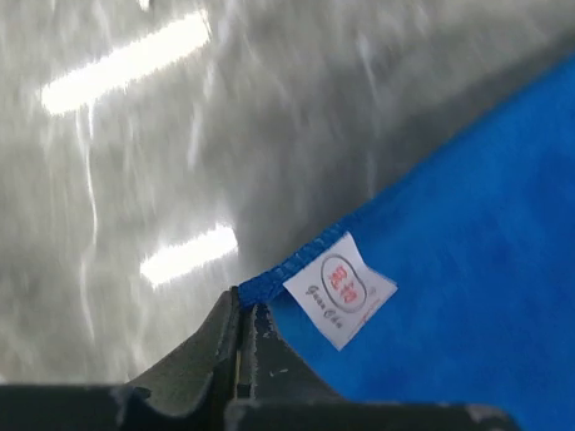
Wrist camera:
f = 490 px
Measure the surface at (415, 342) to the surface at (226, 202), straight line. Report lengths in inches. It comes to 5 inches.
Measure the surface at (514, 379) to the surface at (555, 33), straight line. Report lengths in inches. It comes to 7 inches.
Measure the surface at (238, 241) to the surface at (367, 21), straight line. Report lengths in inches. It comes to 4 inches.
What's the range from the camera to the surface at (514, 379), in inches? Looks like 10 inches.
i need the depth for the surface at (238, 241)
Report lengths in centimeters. About 23 centimeters.
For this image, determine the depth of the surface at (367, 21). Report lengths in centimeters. Maybe 20 centimeters.
